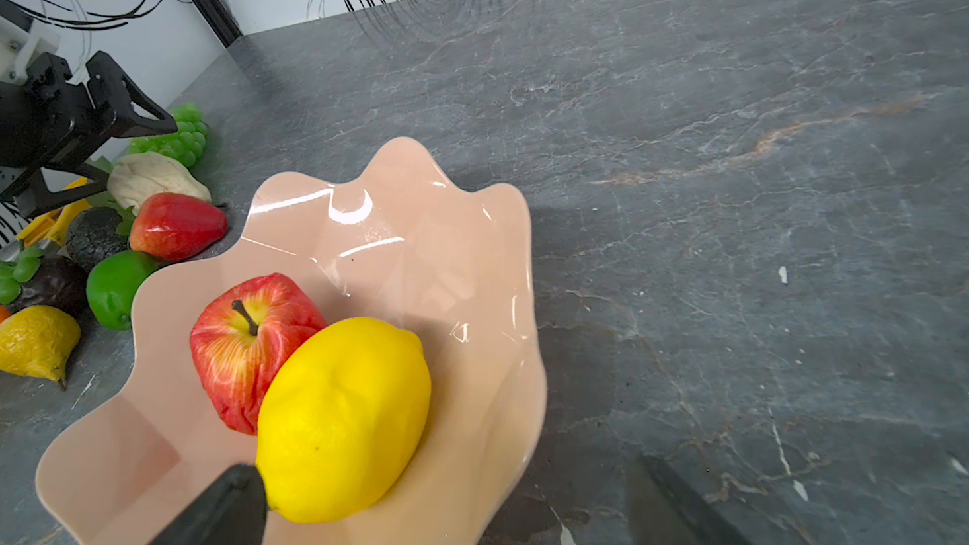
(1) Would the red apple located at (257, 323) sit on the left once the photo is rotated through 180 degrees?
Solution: no
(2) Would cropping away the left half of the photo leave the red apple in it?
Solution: no
